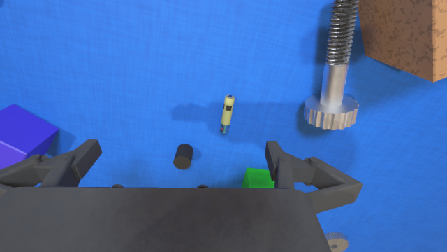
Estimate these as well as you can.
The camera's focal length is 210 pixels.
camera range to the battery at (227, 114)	23 cm
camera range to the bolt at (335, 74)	19 cm
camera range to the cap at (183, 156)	24 cm
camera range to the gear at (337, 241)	35 cm
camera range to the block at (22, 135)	22 cm
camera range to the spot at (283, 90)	23 cm
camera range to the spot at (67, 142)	26 cm
